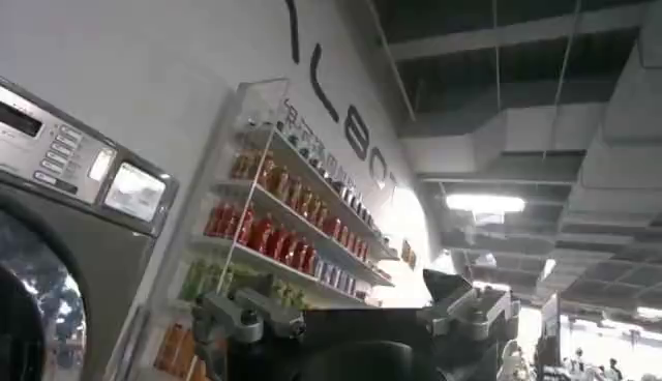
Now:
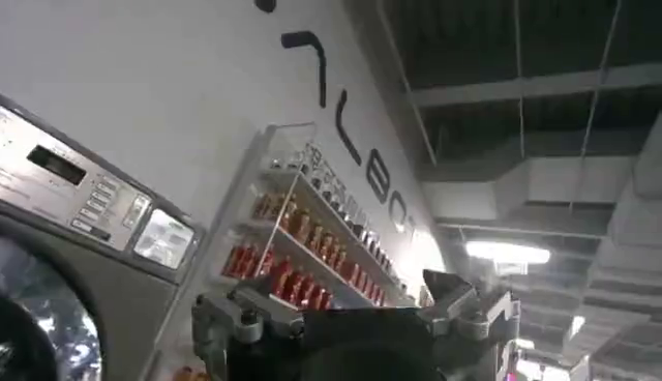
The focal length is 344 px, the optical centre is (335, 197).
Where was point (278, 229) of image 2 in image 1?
[257, 187]
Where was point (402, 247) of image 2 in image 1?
[384, 203]
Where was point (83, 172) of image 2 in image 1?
[38, 123]
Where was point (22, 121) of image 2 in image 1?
out of view
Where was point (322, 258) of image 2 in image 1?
[303, 215]
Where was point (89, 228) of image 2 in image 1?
[53, 180]
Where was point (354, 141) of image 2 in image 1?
[330, 97]
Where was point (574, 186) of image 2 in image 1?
[548, 135]
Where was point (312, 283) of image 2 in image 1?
[295, 239]
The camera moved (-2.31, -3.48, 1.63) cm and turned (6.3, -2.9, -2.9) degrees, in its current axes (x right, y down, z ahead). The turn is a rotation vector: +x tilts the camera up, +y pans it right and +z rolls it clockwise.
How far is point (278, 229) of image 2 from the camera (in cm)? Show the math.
Same point in image 1: (257, 187)
Lens distortion: small
With the camera's turn undone = (257, 187) rotated by (-6.3, 2.9, 2.9) degrees = (275, 221)
Disparity in y = 221 − 229 = -8 px, too small to triangulate
Estimated depth ≈ 165.9 cm
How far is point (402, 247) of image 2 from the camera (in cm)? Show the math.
Same point in image 1: (384, 203)
Lens distortion: small
With the camera's turn undone = (384, 203) rotated by (-6.3, 2.9, 2.9) degrees = (401, 244)
Disparity in y = 244 − 247 = -3 px, too small to triangulate
Estimated depth ≈ 437.2 cm
